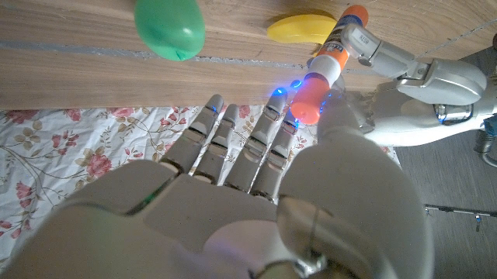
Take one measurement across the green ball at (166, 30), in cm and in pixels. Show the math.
Actual size ≈ 6.7 cm
Opposite edges: (137, 30), (204, 30)
Apparent size = 204 − 137 = 67 px
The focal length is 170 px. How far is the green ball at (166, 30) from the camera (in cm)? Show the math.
Distance from the camera = focal length × actual size ÷ apparent size = 170 × 6.7 ÷ 67 = 17.0 cm
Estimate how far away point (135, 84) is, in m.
0.387
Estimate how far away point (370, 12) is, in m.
0.293
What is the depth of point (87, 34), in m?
0.243
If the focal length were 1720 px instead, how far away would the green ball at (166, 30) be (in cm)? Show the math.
Distance from the camera = focal length × actual size ÷ apparent size = 1720 × 6.7 ÷ 67 = 172.0 cm
